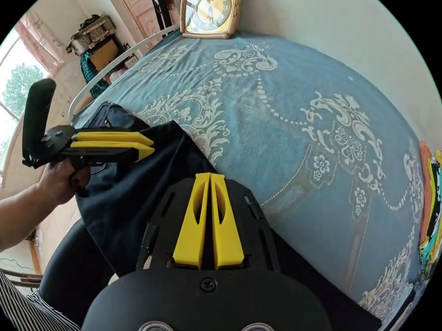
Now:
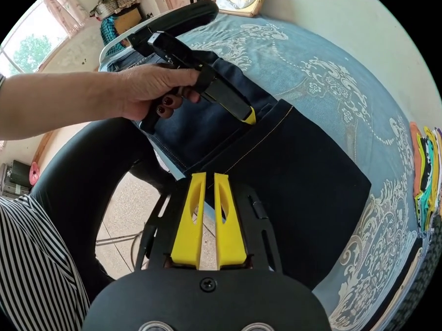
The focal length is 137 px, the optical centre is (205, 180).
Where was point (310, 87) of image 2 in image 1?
[315, 166]
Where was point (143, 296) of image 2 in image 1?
on the gripper
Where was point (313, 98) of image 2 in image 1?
[319, 191]
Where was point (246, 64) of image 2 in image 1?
[221, 140]
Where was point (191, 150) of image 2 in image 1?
hidden
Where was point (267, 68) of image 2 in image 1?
[252, 143]
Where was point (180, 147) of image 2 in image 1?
hidden
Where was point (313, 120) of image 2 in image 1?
[312, 236]
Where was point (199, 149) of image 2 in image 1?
hidden
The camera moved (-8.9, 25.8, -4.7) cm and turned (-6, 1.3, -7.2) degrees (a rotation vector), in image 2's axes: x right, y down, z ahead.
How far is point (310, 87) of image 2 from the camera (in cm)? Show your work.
Same point in image 1: (315, 166)
Lens distortion: too large to triangulate
Depth by eye: about 28.4 cm
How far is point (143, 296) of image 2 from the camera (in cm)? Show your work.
Same point in image 1: it moves with the camera, so can't triangulate
Depth by eye: about 3.9 cm
